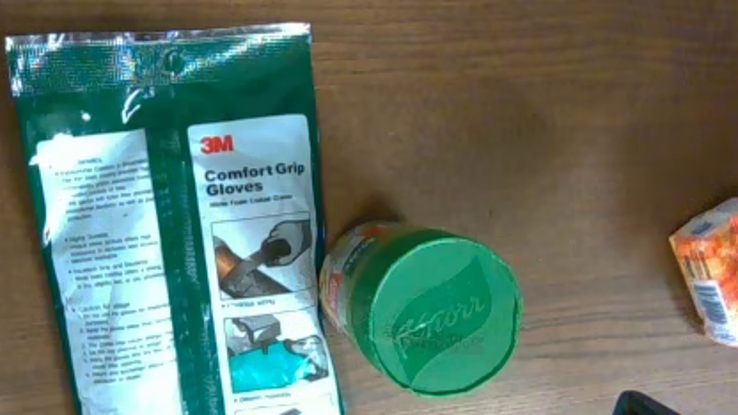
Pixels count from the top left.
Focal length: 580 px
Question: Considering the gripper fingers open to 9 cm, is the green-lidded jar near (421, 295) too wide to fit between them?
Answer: No.

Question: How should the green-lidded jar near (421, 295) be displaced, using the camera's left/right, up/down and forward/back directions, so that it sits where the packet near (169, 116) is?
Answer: Left by 10.8 cm; up by 8.0 cm; forward by 4.7 cm.

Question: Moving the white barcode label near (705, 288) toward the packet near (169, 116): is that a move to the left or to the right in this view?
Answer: Left.

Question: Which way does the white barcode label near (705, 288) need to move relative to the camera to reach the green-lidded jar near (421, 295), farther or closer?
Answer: Closer.

